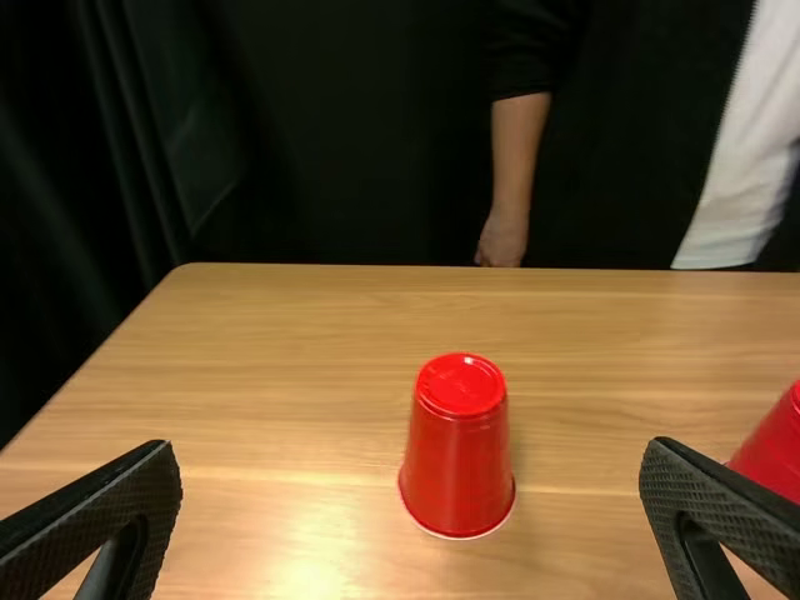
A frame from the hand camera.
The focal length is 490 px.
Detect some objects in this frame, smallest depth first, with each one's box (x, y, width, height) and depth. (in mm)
red plastic cup: [399, 354, 116, 185]; 335 mm
black curtain: [0, 0, 489, 444]; 676 mm

